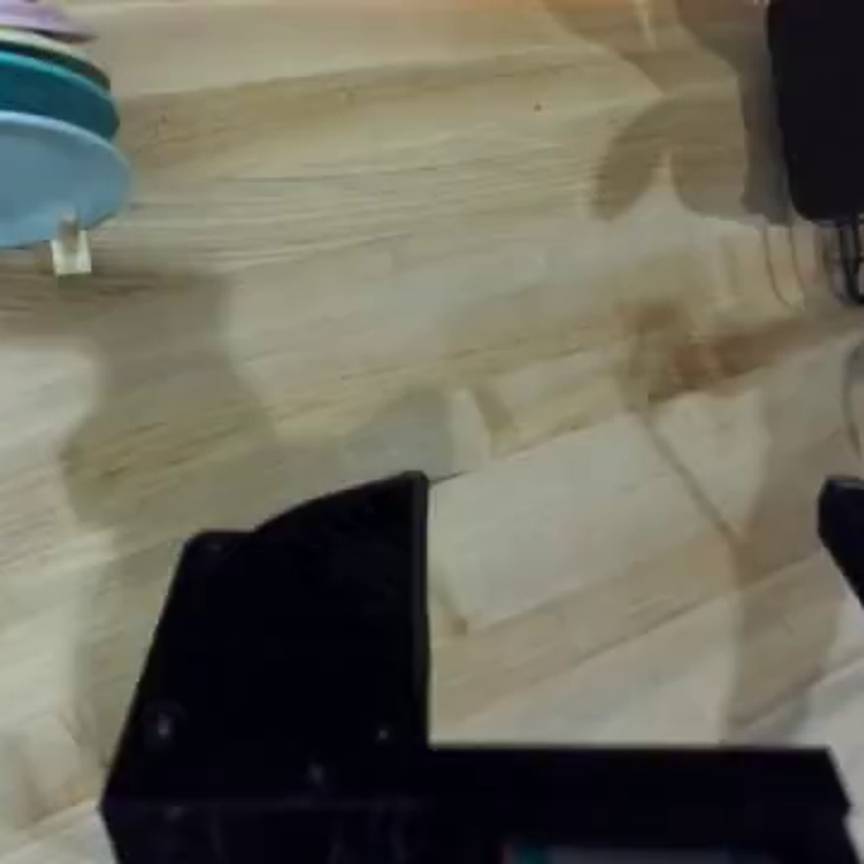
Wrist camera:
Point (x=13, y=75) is 12.1 cm above the table.
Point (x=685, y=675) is 0.0 cm above the table.
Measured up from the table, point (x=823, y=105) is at 7.4 cm.
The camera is 45.0 cm above the table.
